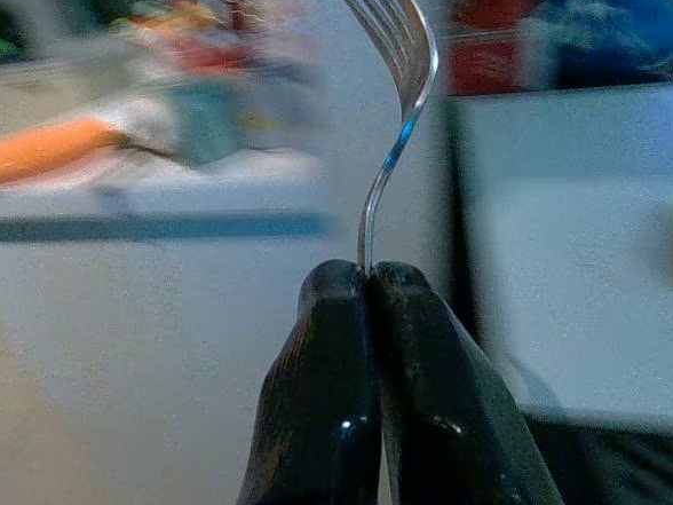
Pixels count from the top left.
Query: What's the camera depth reading for point (516, 438) (cm)?
Result: 6.2
Query: Check the photo: how much farther is point (585, 273) than point (359, 313) (cm)?
Result: 26.5
Query: What depth does the camera see point (434, 340) at (cm)?
Result: 6.9
